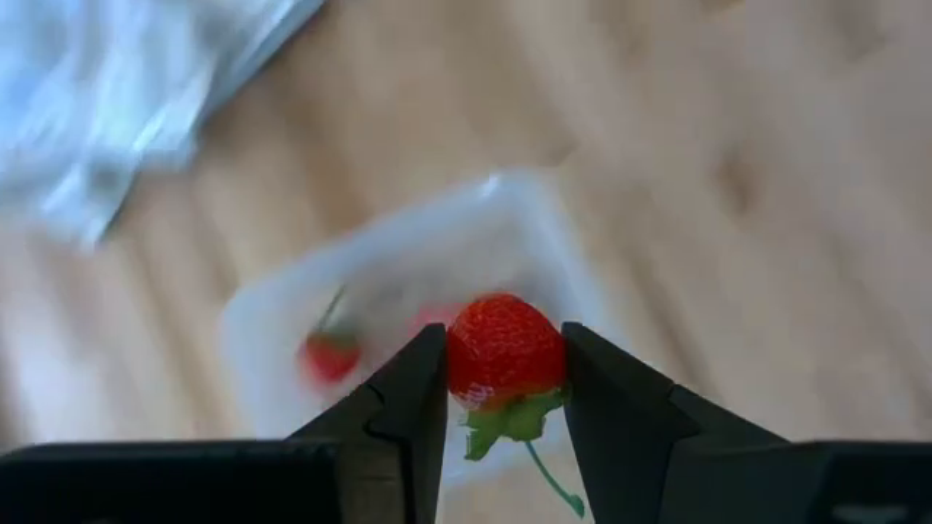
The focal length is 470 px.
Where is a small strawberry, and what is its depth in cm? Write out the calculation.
Pixel: (506, 347)
Edge pixels: (467, 412), (563, 401)
Span in the image = √((563 − 467)² + (412 − 401)²) = 97 px
Real span ≈ 2.0 cm
Depth = focal length × real span ÷ span in the image = 470 × 2.0 ÷ 97 = 9.7 cm
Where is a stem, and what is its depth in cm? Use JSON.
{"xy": [571, 499], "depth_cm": 25.9}
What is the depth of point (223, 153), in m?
0.29
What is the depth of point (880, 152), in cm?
26.4
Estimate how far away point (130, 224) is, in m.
0.29
